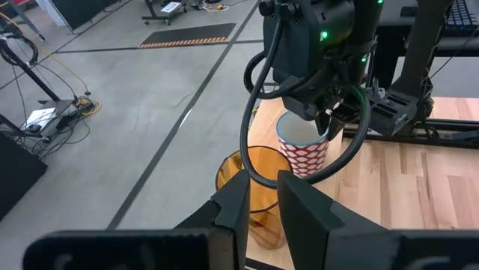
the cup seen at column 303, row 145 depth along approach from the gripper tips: 24.4 centimeters
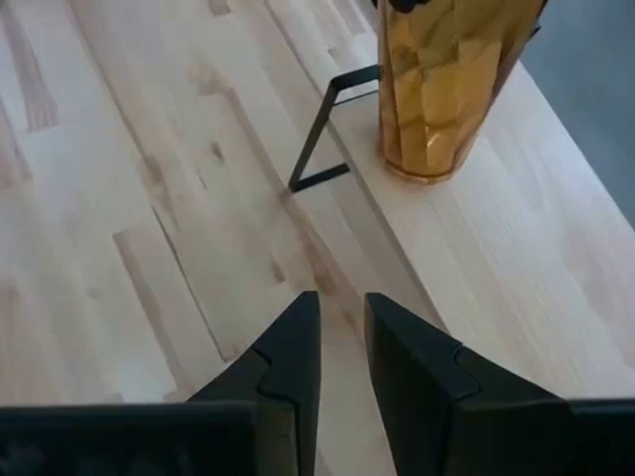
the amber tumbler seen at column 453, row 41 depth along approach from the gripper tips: 15.0 centimeters
